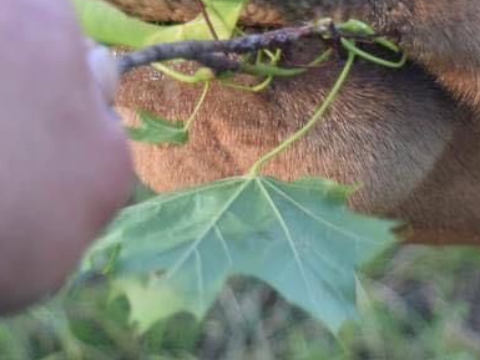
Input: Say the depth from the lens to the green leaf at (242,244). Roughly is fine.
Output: ~73 cm.
